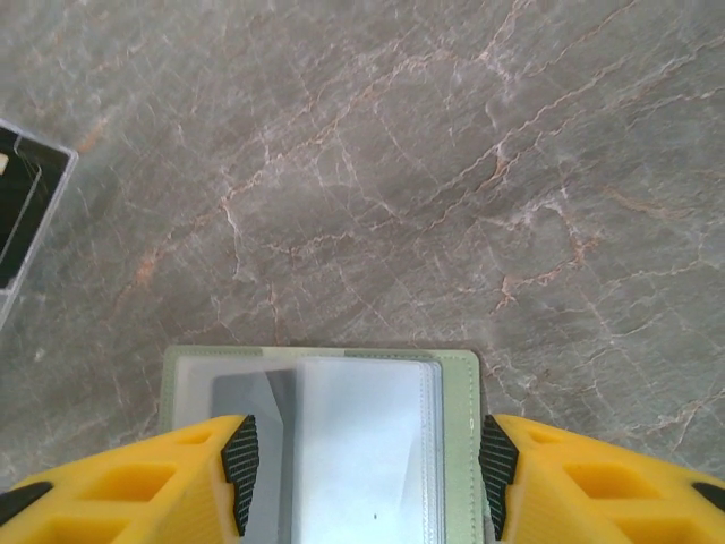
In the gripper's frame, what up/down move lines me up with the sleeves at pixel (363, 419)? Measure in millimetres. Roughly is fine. down by 69
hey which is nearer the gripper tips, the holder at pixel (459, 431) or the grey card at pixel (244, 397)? holder
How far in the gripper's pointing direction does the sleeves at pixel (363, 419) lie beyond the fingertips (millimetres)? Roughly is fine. 73
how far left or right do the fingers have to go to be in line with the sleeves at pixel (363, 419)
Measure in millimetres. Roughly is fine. left by 2
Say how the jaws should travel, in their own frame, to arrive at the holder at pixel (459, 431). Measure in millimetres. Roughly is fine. right by 37, then down by 64, then forward by 63
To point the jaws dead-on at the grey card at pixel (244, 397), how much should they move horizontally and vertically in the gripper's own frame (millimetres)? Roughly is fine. left by 59, then down by 74
